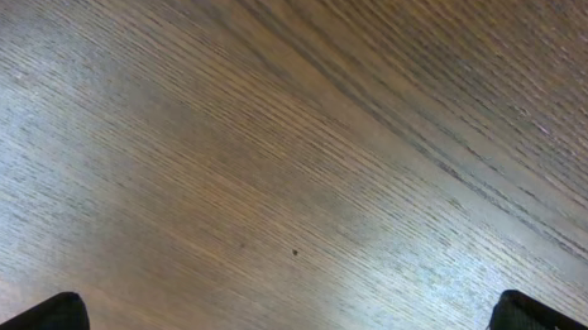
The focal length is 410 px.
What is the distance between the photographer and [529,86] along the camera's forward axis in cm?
14.1

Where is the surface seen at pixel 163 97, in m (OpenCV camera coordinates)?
(-0.053, -0.027, 0.166)

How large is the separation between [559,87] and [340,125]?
77 millimetres

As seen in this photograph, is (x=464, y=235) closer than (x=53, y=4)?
No

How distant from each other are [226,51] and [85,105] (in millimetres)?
70

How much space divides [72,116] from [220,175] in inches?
2.72

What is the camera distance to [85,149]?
0.187m

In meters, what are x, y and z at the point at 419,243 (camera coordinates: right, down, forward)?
(0.057, 0.035, 0.185)

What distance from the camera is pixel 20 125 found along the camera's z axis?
0.186 m

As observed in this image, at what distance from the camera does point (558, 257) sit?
177 millimetres

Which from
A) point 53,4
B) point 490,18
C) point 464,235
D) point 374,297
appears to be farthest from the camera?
point 374,297

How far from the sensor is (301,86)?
0.155 meters

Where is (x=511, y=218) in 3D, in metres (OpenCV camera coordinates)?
(0.091, 0.022, 0.171)

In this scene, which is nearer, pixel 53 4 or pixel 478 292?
pixel 53 4

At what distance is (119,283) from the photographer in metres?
0.236

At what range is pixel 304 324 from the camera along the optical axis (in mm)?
228

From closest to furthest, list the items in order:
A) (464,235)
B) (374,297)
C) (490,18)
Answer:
1. (490,18)
2. (464,235)
3. (374,297)

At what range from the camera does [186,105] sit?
0.167m

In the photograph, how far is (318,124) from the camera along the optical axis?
0.531ft

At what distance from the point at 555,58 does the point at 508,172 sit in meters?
0.045

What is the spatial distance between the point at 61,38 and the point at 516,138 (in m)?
0.178

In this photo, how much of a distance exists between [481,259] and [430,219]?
0.108 feet

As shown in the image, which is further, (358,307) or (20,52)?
(358,307)
